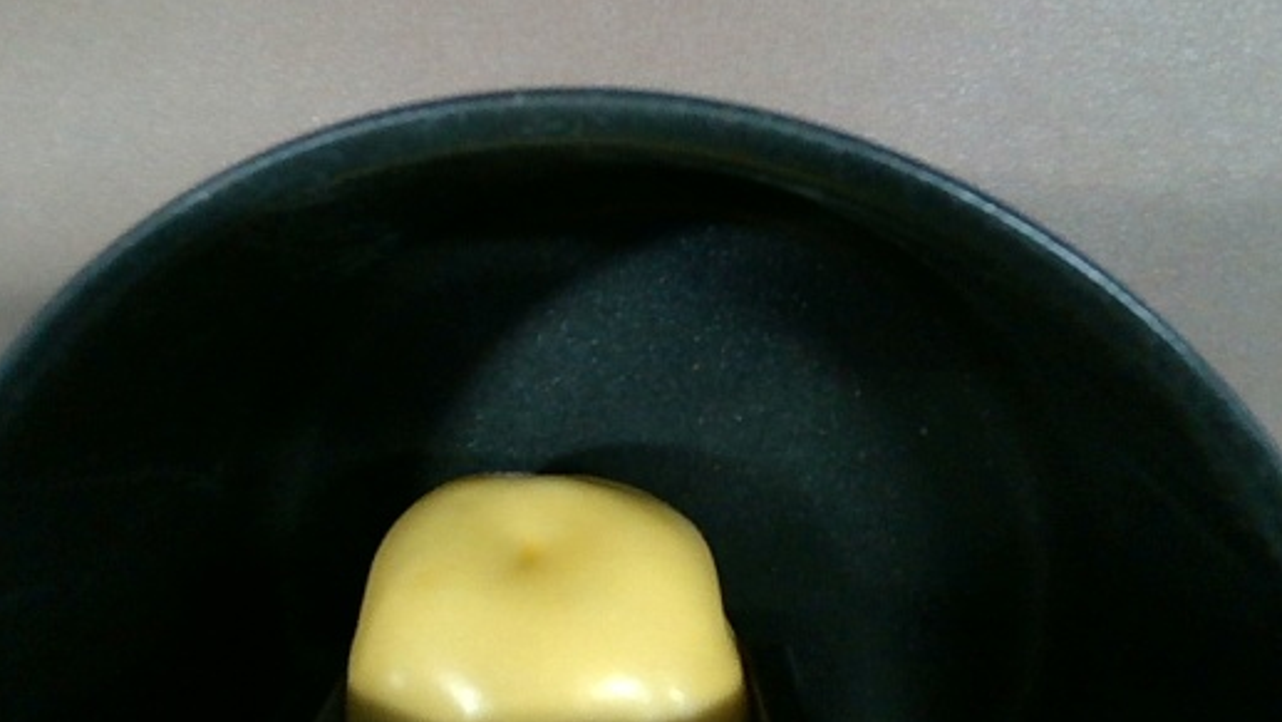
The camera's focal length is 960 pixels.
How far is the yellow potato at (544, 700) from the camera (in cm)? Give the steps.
Actual size ≈ 5.9 cm
Edges: (348, 700), (747, 700)
Size in pixels = 747 - 348 = 399 px
Depth = focal length × actual size / size in pixels = 960 × 5.9 / 399 = 14.2 cm
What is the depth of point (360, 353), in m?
0.182
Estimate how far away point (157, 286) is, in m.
0.105
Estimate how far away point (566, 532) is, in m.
0.152
